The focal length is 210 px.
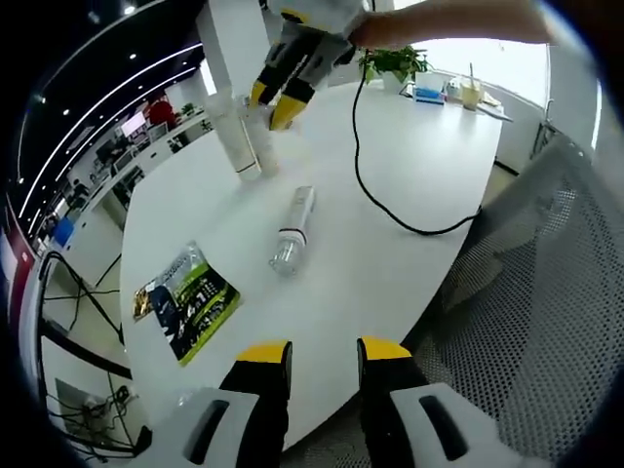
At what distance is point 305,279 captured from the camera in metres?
0.21

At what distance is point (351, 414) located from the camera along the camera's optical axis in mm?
123

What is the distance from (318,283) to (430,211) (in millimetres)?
172

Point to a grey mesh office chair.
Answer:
[541,283]

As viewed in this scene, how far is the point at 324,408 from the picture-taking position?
12.9cm

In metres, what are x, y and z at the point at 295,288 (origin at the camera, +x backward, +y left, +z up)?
(-0.205, 0.026, -0.042)

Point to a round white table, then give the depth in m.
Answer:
[409,175], 0.295 m

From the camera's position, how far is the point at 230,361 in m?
0.16

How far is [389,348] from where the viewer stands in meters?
0.09

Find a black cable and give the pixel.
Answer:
[371, 197]

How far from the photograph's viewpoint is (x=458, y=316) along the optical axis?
154mm

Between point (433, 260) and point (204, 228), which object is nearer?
point (433, 260)

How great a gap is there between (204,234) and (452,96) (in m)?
1.20

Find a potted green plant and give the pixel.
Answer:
(394,63)

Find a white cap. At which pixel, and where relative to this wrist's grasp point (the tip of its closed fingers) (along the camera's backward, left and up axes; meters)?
(294, 228), offset (-0.095, 0.026, 0.070)

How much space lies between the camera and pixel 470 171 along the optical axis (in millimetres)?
289

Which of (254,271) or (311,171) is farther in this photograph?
(311,171)

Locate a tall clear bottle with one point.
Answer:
[252, 136]

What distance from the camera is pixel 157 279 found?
0.802ft

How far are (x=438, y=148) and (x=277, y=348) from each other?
1.478 feet

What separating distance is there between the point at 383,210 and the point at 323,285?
0.416ft

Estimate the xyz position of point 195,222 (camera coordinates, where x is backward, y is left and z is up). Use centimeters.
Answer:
(-31.5, 22.3, 4.2)

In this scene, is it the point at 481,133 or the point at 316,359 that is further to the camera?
the point at 481,133
